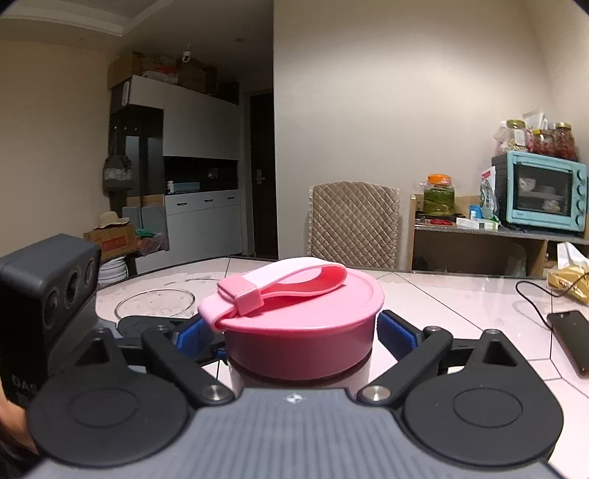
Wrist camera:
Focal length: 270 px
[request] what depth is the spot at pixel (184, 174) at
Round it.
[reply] 2.50 m
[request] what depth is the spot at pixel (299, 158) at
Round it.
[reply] 1.40 m
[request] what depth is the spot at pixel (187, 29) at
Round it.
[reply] 1.52 m
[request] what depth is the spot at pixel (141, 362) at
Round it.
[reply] 0.08 m
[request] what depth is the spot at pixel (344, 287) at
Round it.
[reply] 0.14 m
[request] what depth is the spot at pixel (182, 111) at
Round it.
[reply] 2.12 m
